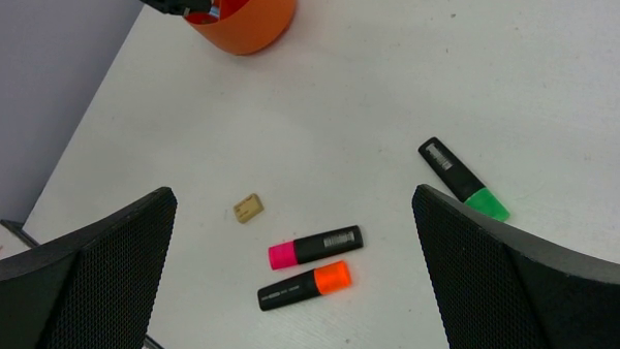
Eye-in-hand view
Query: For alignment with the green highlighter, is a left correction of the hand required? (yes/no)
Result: No.
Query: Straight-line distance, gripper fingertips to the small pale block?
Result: 348 mm.
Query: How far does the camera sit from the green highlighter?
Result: 380 mm.
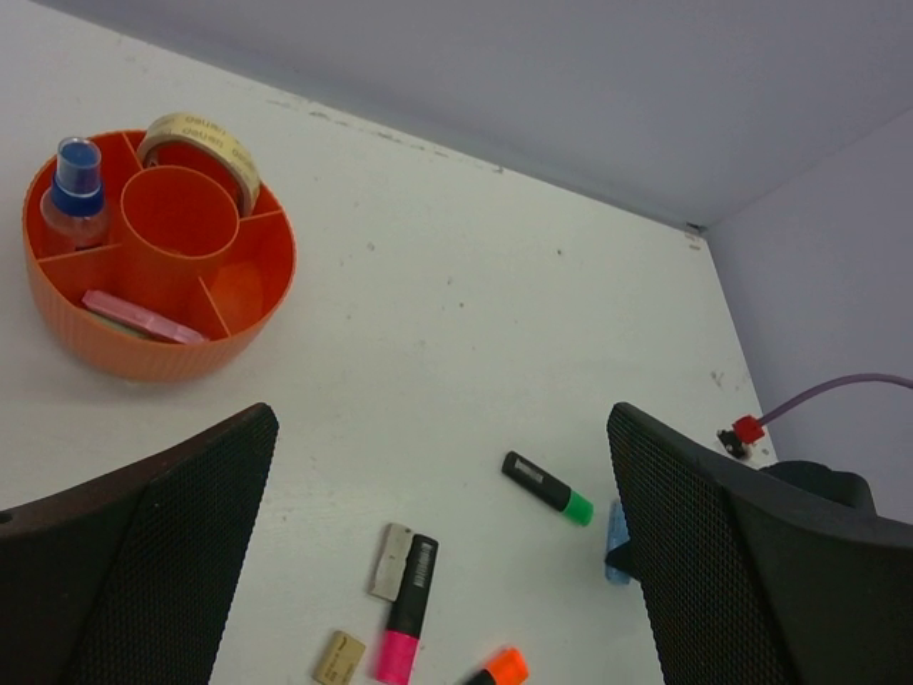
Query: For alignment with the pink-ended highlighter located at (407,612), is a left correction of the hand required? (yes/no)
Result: Yes.
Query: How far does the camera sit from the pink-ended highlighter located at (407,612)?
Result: 410 mm.
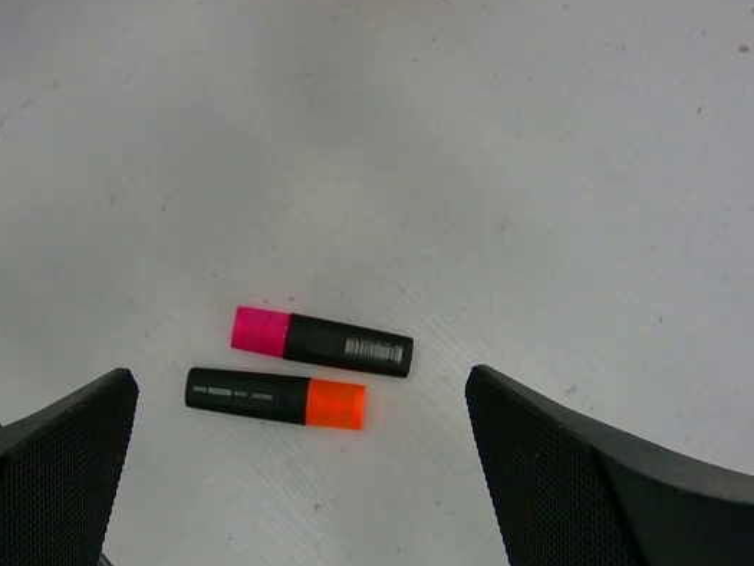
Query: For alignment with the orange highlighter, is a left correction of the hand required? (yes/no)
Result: Yes.
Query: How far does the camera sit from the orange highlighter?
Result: 324 mm.
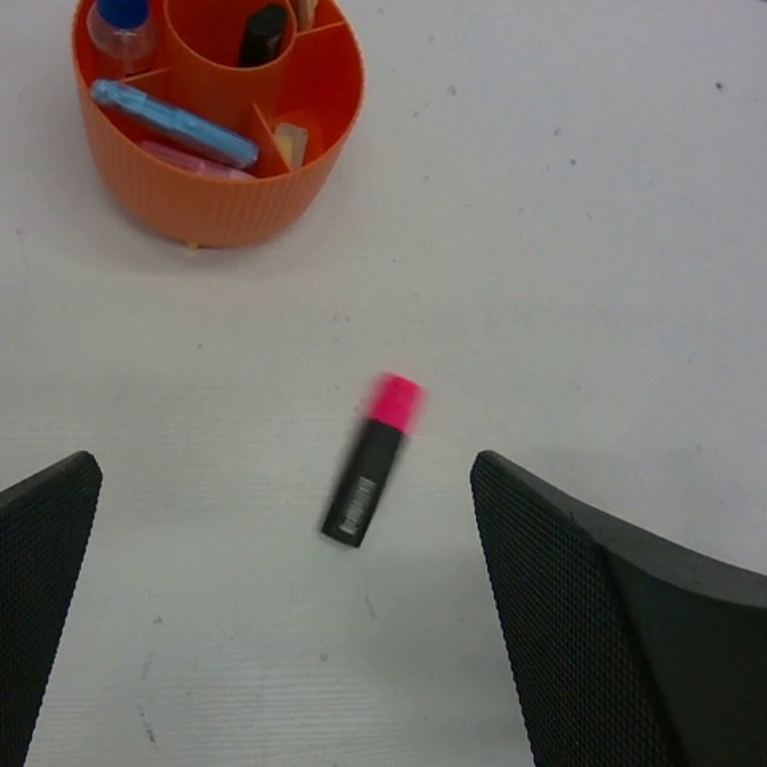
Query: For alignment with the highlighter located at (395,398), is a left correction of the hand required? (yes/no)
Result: No.
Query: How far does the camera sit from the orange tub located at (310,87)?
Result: 376 mm.
